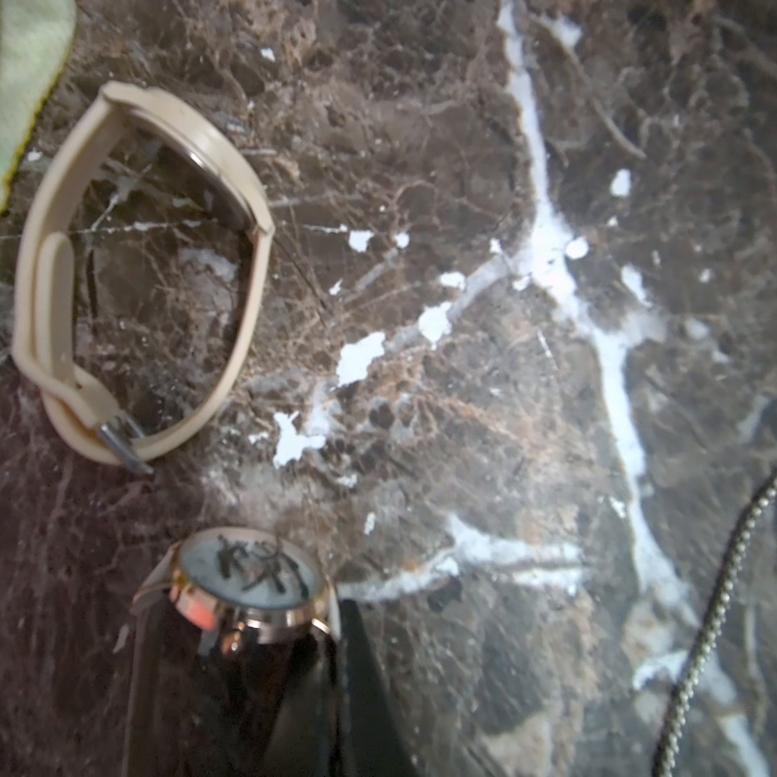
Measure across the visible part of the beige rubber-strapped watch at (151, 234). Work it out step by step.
Actual span ≈ 6.8 cm
Opposite edges: (91, 458), (186, 104)
Span in the image = √((186 - 91)² + (458 - 104)²) = 367 px
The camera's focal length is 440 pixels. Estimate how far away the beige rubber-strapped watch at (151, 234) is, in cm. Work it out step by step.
Depth = focal length · actual span / span in the image = 440 · 6.8 / 367 = 8.2 cm
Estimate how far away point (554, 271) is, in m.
0.107
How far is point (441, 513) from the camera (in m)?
0.101
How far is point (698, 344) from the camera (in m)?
0.103
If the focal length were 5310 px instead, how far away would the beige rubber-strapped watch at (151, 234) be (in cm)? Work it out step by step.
Depth = focal length · actual span / span in the image = 5310 · 6.8 / 367 = 98.4 cm
